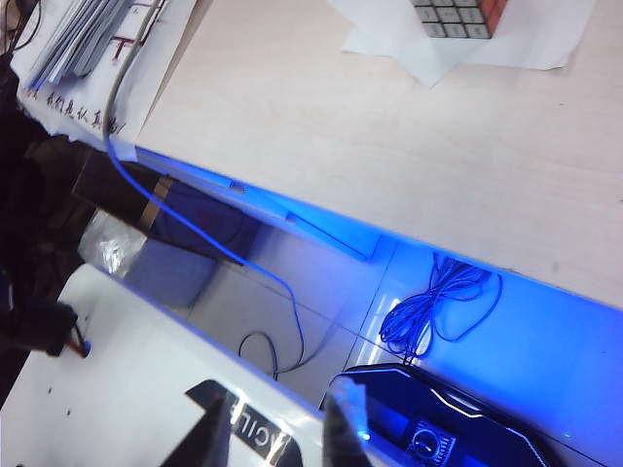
Distance of the spot at (74,211) relative to the spot at (108,139) (cm)? Round it.

Approx. 135 centimeters

Estimate the real-world distance between the spot at (432,447) and the spot at (432,93). (Unit: cm) Round it.

Approx. 79 centimeters

Depth-wise, the spot at (91,167) or the spot at (74,211): which comes first?

The spot at (91,167)

Depth to the spot at (61,195), please. (Unit: cm) Round it.

Approx. 189 centimeters

How far is the spot at (91,167) from the spot at (61,195) (cm)? Round it.

Approx. 65 centimeters

In terms of distance to the camera, which is greater: the spot at (432,93) or the spot at (557,184)?

The spot at (432,93)

What is the depth value of the spot at (432,447) (cm)? Round it.

Approx. 92 centimeters

